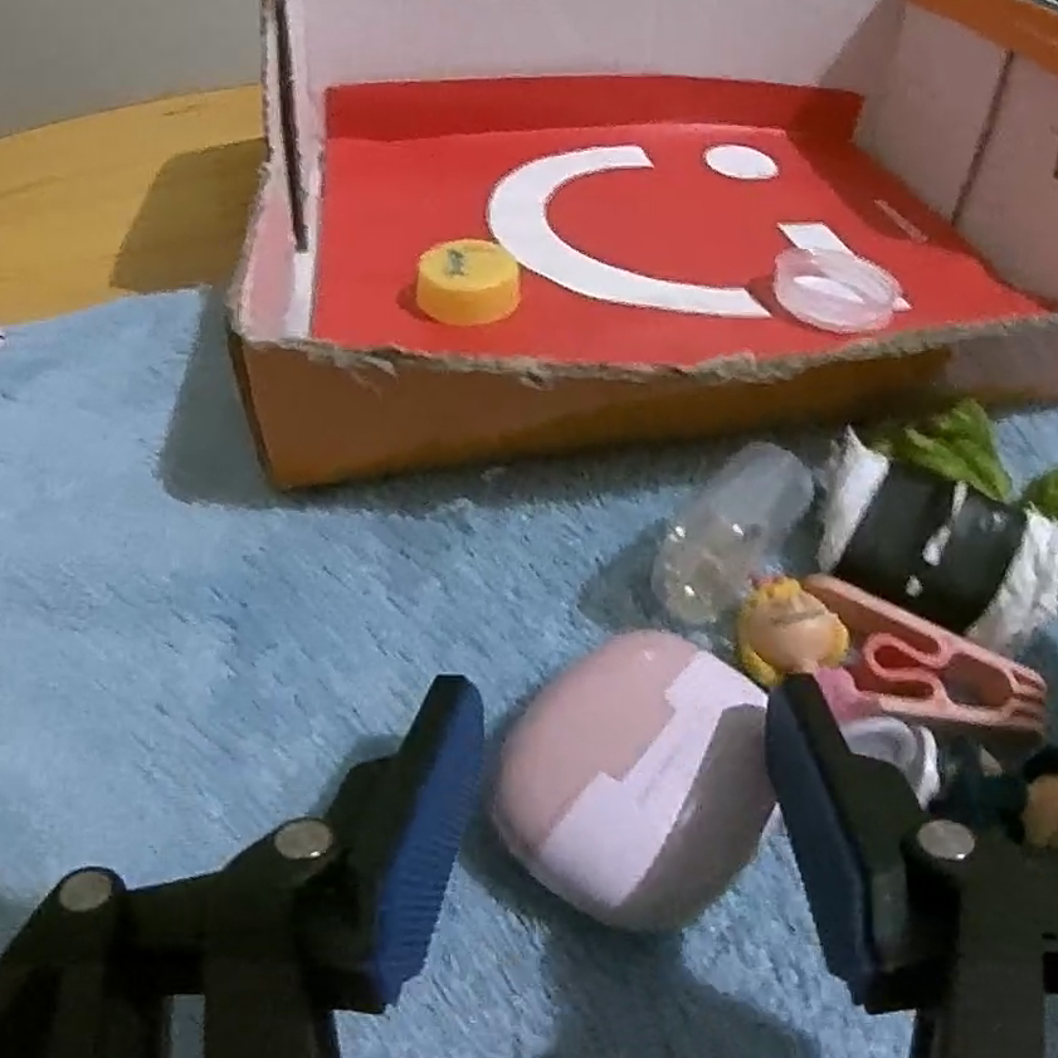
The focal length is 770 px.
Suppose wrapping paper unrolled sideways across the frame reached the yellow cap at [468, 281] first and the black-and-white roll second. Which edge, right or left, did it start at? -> left
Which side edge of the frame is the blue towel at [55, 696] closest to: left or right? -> left
